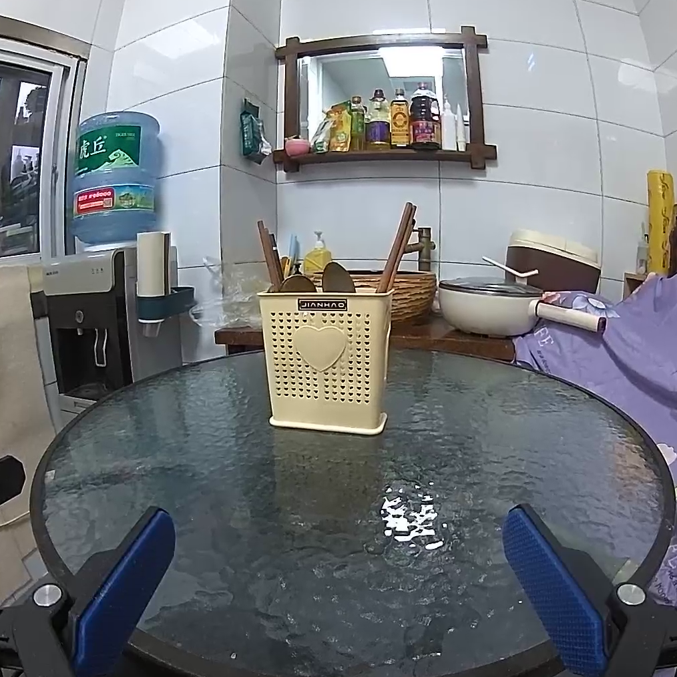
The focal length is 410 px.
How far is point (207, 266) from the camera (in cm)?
112.1
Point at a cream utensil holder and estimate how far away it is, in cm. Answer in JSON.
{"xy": [328, 366], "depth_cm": 44.6}
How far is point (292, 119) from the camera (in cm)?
127.8
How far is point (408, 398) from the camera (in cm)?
57.8
